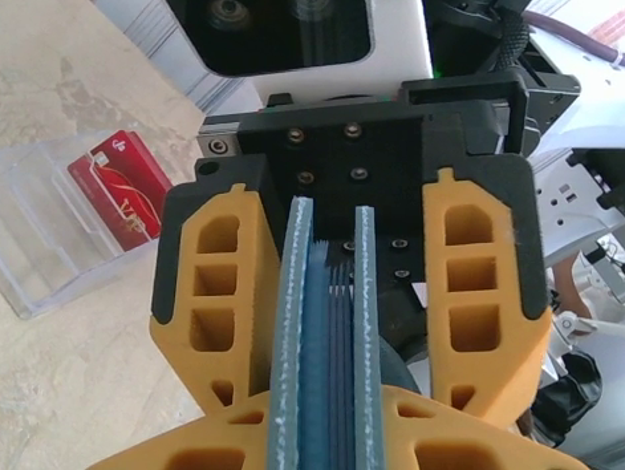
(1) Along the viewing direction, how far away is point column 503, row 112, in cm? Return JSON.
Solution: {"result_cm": 14.5}
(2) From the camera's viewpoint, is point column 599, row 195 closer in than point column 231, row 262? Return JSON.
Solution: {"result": false}
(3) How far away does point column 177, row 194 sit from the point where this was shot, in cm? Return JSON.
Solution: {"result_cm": 13.5}
